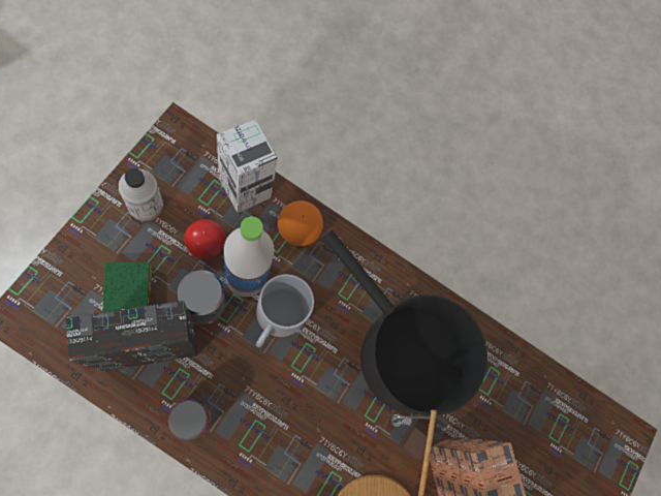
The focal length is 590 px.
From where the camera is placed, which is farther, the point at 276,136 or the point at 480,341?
the point at 276,136

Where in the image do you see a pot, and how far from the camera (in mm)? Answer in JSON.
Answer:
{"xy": [418, 348], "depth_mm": 1090}

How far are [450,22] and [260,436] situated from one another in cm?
195.5

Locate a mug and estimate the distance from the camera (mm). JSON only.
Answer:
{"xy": [283, 306], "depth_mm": 1071}

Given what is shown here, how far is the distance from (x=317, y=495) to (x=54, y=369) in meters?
0.491

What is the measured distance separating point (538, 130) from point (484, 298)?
2.419 ft

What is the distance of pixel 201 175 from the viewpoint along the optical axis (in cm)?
111.8

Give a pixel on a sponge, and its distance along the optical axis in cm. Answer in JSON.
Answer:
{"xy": [126, 285], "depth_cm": 101.0}

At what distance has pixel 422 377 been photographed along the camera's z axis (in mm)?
1077

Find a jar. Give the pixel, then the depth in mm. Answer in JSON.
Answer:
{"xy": [189, 419], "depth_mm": 902}

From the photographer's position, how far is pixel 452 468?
0.935 m

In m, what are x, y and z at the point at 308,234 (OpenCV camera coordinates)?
(-0.040, -0.025, 1.050)

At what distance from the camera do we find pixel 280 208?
3.691 feet

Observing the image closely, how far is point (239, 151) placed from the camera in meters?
0.942

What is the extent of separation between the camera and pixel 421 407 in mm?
1062

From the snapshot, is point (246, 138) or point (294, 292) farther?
point (294, 292)

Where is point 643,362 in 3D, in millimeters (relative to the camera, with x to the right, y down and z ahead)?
(1144, 417, 2118)

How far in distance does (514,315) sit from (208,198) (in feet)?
4.477

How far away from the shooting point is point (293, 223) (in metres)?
1.044

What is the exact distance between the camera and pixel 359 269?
981mm
